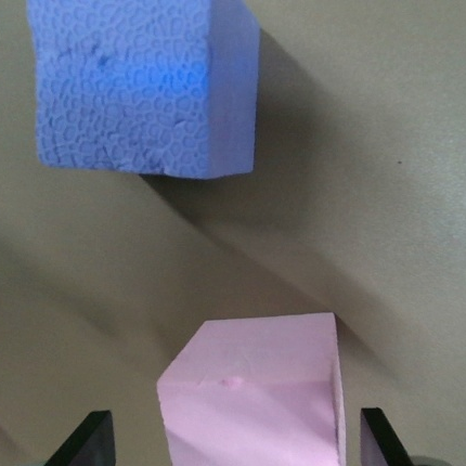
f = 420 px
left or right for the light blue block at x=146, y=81 Left.
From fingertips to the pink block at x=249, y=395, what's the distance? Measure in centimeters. 3.7 cm.
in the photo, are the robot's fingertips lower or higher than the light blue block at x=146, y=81 Lower.
